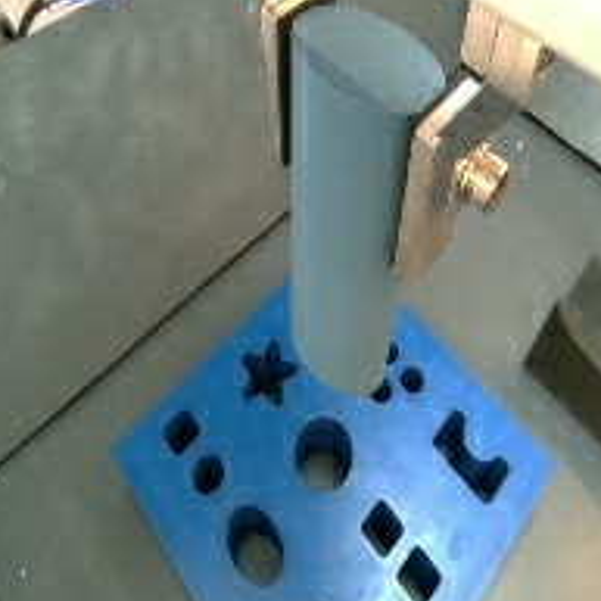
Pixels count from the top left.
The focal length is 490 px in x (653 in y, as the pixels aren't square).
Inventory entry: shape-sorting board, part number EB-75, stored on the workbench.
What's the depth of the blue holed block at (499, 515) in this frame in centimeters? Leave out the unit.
33.4
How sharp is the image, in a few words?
Slightly soft and low-resolution
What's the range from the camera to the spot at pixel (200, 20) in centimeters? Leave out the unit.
45.8
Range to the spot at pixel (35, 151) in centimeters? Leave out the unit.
40.2
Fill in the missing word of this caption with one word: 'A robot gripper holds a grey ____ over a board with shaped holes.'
Cylinder
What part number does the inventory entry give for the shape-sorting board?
The part number is EB-75.
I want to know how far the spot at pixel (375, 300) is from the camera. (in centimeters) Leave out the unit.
16.2
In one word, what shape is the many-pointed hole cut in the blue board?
Star
